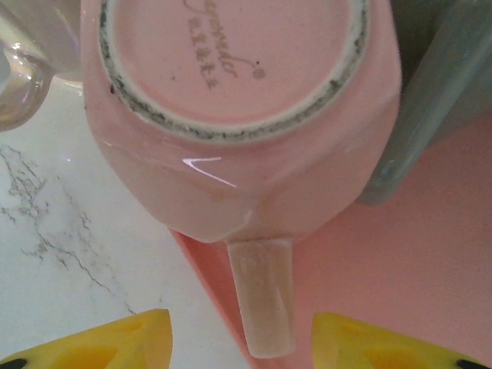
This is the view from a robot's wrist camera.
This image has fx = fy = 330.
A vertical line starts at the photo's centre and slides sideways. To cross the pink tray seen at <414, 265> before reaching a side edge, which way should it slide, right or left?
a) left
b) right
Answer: b
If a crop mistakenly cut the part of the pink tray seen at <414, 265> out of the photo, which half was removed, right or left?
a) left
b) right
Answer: b
